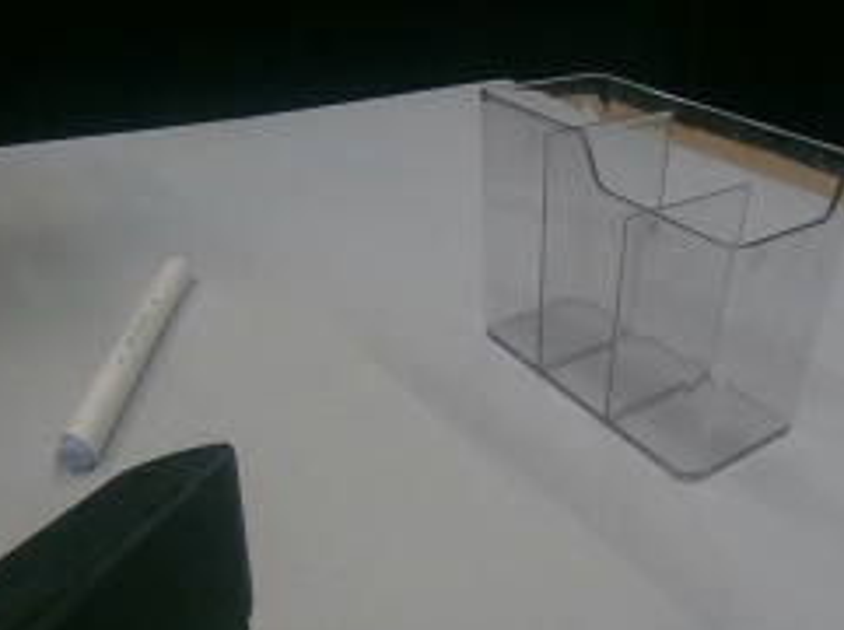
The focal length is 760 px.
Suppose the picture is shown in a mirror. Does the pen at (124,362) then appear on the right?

Yes.

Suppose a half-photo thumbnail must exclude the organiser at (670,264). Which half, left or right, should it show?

Left.

